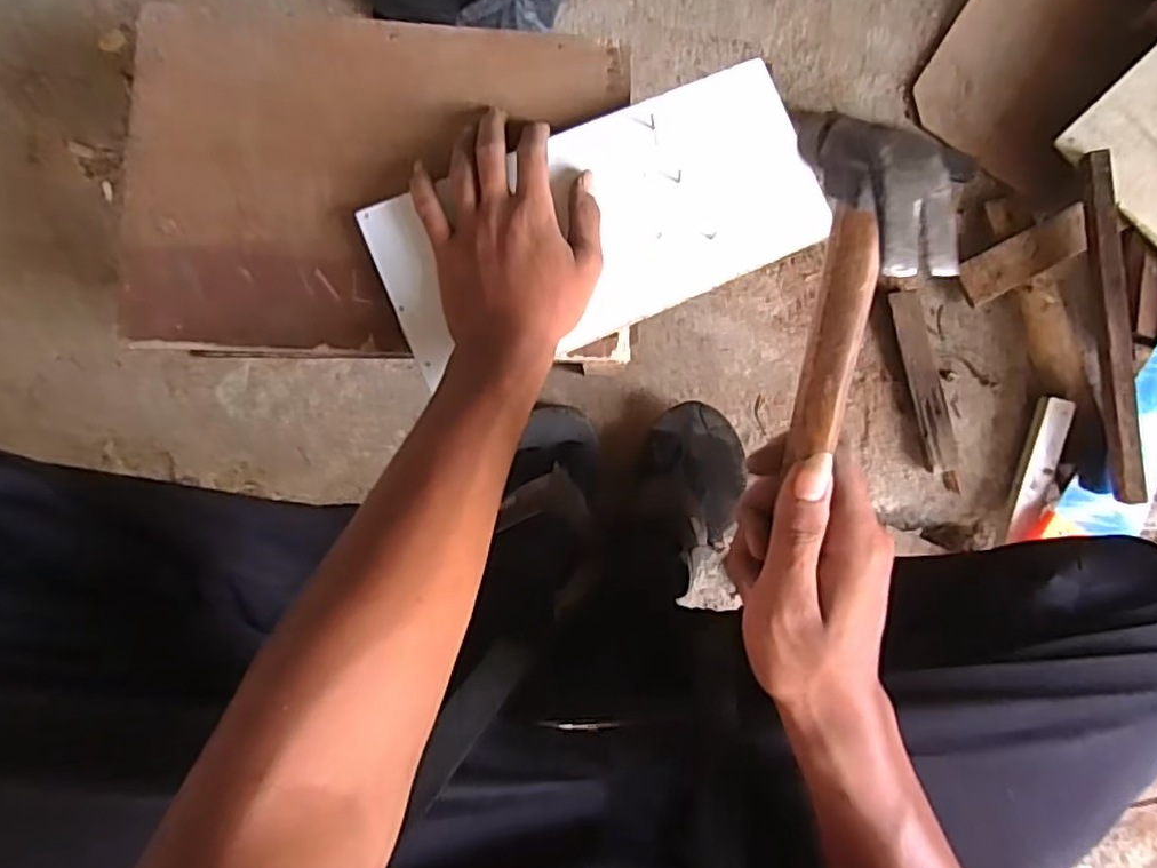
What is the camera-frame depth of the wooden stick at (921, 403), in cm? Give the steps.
Edge pixels: (901, 288), (949, 490)
Real span across the line of sight ≈ 20.6 cm
Apparent span = sqrt((949 - 901)^2 + (490 - 288)^2) = 208 px
Focal length ≈ 730 px
Depth = focal length * real span / apparent span = 730 * 20.6 / 208 = 72.3 cm
